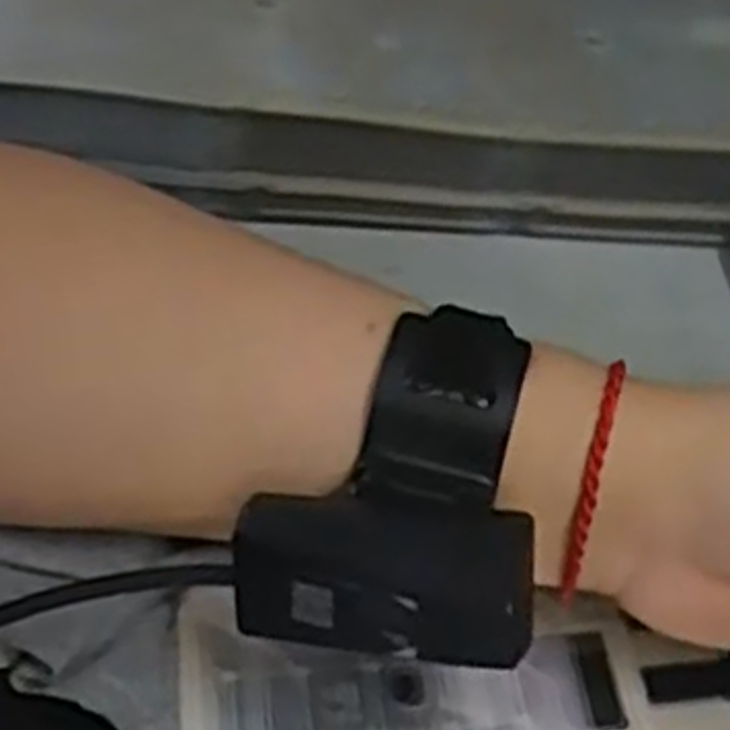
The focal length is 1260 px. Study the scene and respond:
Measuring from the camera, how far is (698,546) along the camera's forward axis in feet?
1.001

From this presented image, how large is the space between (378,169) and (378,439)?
0.505ft

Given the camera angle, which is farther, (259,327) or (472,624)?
(259,327)

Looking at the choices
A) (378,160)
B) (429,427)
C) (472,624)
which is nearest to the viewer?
(472,624)

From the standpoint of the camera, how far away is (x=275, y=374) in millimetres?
323

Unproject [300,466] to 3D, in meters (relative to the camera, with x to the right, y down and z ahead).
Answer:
(-0.016, 0.025, 0.322)

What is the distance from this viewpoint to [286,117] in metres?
0.429

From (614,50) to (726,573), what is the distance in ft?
0.790

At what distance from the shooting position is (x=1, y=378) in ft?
1.038

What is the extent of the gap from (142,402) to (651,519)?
12.9cm

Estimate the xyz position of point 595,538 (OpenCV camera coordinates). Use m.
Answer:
(0.058, 0.043, 0.315)

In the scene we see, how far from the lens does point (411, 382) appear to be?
317mm

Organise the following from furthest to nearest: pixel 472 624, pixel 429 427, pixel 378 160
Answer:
pixel 378 160
pixel 429 427
pixel 472 624

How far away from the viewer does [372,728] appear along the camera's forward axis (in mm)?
339

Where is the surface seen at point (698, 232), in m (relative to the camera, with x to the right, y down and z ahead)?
(0.127, -0.050, 0.471)

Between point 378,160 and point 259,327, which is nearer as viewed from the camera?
point 259,327

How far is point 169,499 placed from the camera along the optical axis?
33.2 centimetres

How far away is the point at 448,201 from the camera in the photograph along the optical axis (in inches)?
18.02

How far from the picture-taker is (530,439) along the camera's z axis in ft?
1.049

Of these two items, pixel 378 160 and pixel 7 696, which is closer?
pixel 7 696

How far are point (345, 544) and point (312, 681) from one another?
0.061 m

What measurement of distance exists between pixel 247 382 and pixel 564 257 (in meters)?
0.183

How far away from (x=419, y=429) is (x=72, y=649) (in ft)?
0.347
